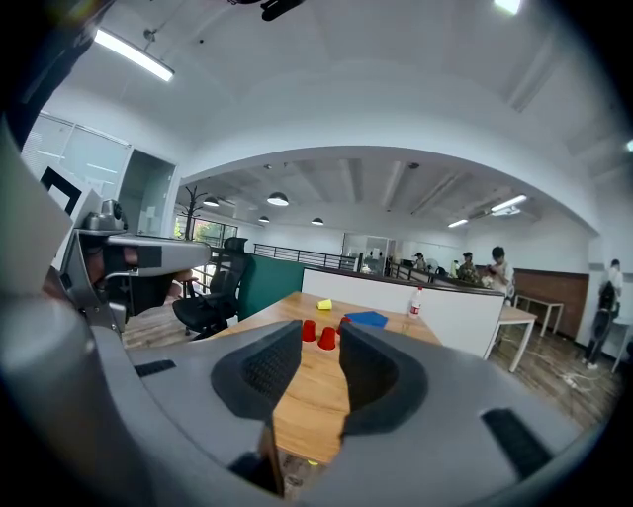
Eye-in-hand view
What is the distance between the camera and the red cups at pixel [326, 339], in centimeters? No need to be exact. 53
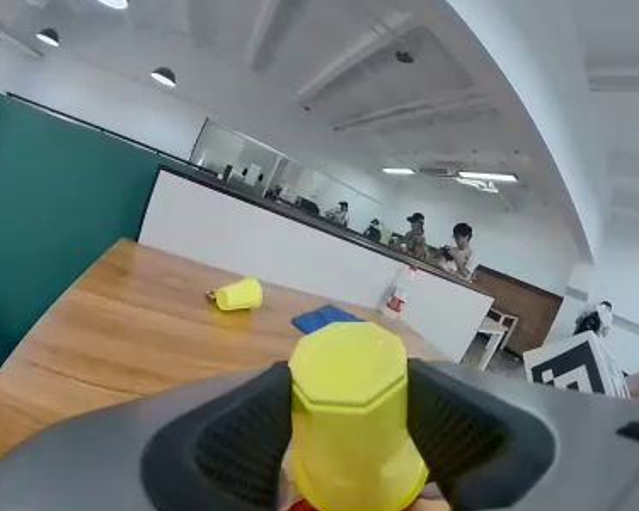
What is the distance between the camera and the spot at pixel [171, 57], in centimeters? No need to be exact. 378
